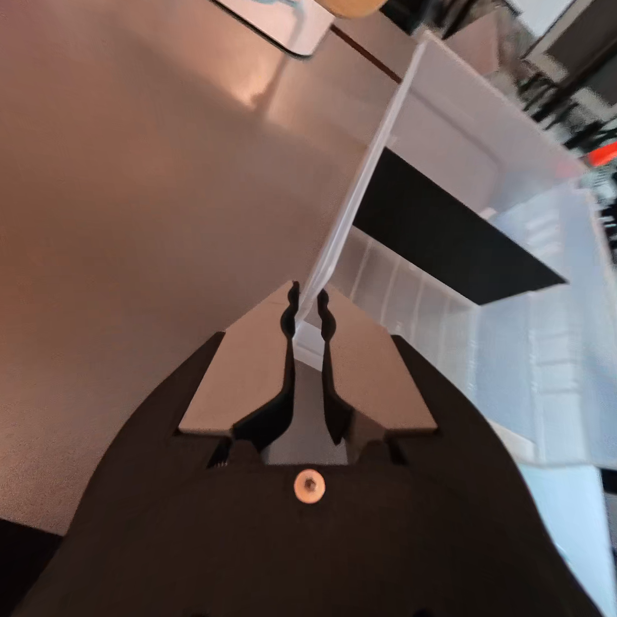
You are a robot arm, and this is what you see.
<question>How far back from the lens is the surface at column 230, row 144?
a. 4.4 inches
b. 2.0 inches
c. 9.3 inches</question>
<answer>c. 9.3 inches</answer>
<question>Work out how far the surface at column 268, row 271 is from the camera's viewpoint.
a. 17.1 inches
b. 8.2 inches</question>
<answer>b. 8.2 inches</answer>
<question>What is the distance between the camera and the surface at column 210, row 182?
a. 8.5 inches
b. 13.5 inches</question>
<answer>a. 8.5 inches</answer>
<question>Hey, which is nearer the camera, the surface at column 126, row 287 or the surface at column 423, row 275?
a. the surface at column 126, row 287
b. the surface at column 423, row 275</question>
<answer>a. the surface at column 126, row 287</answer>
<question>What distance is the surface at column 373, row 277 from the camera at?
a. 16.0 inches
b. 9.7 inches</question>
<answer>b. 9.7 inches</answer>
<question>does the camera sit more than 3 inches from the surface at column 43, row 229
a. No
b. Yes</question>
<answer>b. Yes</answer>
